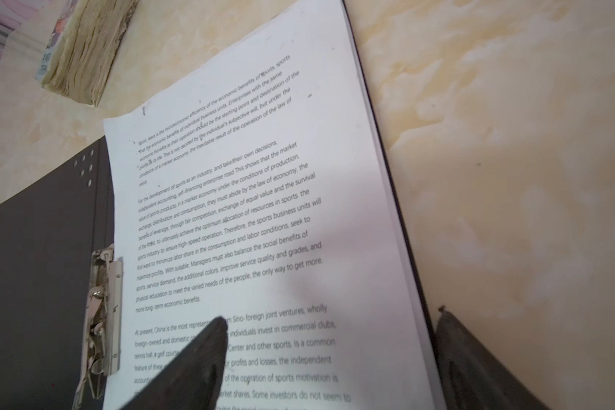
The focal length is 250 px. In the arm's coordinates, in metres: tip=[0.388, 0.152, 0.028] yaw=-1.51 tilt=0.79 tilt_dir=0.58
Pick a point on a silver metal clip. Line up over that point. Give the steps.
Silver metal clip: pixel (102, 320)
Spot straight below the gripper: (345, 317)
Offset right in the image ≈ -0.192 m
Offset up in the image ≈ -0.020 m
Image right, in the arm's axes = (cos(yaw), sin(yaw)) = (cos(-1.51), sin(-1.51)) = (0.061, -0.998)
Image up, in the arm's axes = (-sin(yaw), cos(yaw)) = (0.998, 0.061)
Move = offset right * image right + offset up * image up = -0.192 * (0.061, -0.998) + (-0.020) * (0.998, 0.061) = (-0.032, 0.190) m
Target = tip + move = (0.388, 0.152) + (-0.032, 0.190) = (0.356, 0.342) m
Length of the move = sqrt((-0.032)^2 + 0.190^2) = 0.193 m
Lined up already (within 0.02 m)? 0.193 >= 0.02, so no
